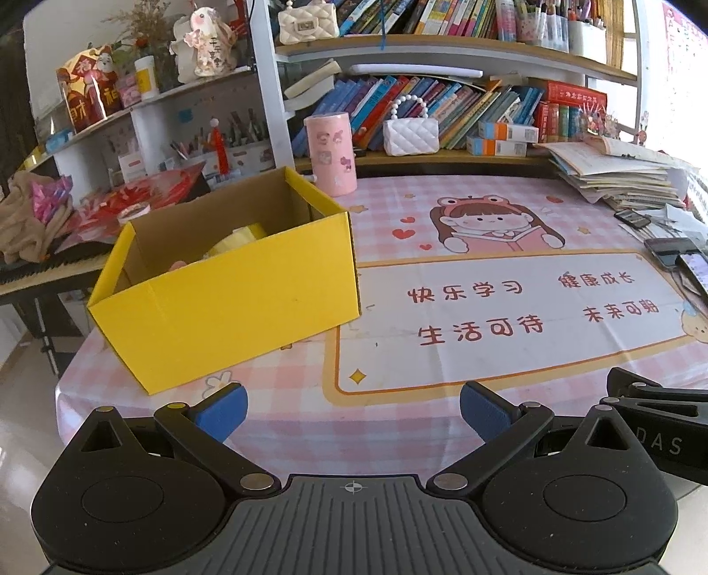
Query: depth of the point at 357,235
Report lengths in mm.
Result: 490 mm
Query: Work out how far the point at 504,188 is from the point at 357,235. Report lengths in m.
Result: 0.36 m
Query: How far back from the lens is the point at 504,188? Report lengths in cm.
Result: 62 cm
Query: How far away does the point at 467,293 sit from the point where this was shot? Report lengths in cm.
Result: 36 cm
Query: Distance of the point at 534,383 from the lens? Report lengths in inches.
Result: 10 in
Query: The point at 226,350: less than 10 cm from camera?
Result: no
